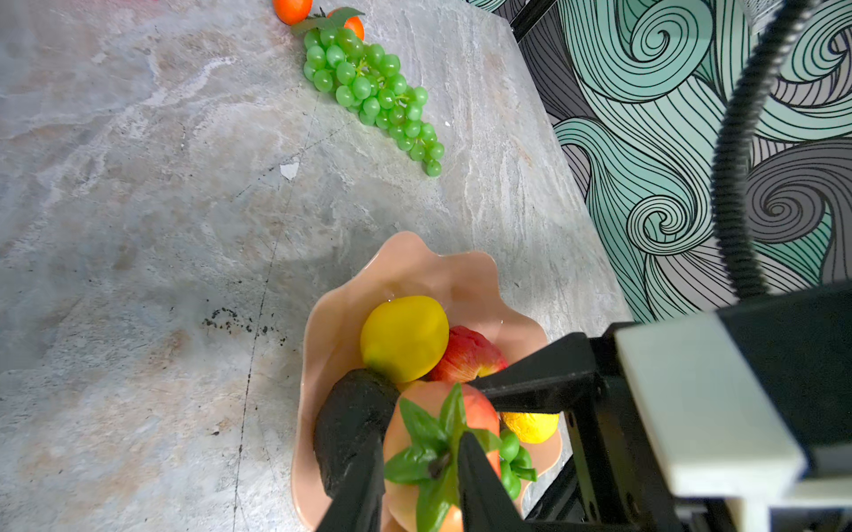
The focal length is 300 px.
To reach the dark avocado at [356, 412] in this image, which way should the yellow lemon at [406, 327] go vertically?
Down.
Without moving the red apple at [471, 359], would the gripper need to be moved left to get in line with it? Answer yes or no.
No.
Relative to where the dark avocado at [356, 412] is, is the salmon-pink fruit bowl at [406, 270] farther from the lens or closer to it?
Farther.
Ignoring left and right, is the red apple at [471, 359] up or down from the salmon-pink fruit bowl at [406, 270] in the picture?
Down.
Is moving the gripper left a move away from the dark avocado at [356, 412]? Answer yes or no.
No.
